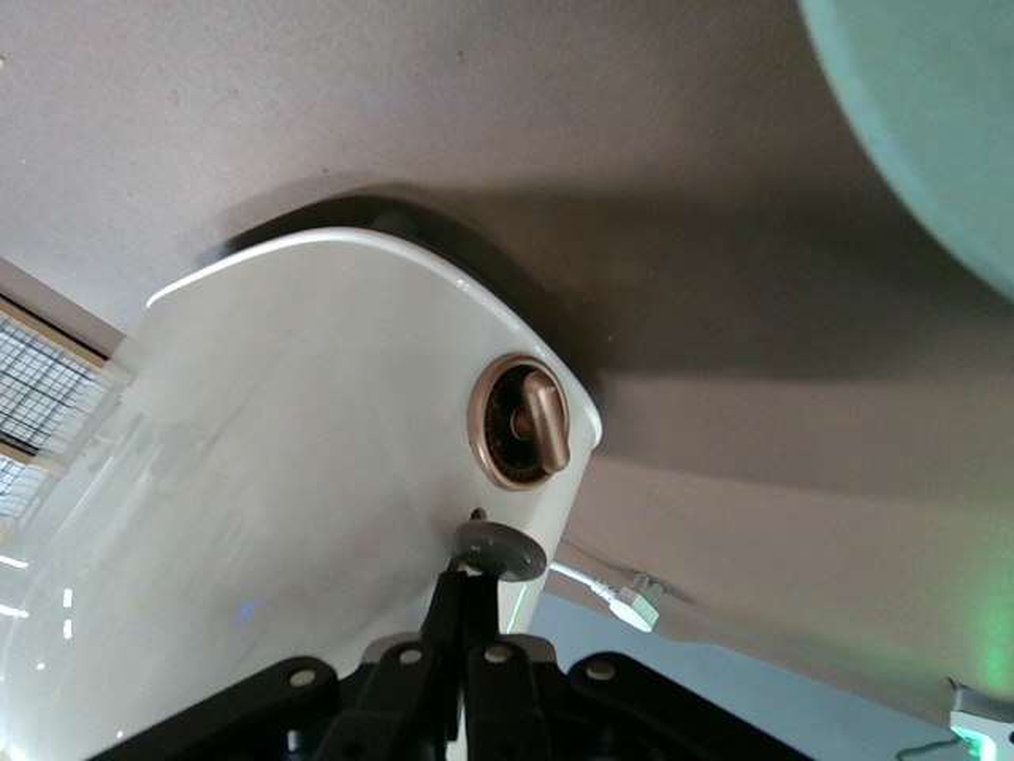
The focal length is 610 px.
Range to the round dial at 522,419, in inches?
7.0 in

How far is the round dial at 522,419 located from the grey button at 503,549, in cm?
4.7 cm

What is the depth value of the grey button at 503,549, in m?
0.142 m

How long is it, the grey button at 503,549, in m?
0.023 m

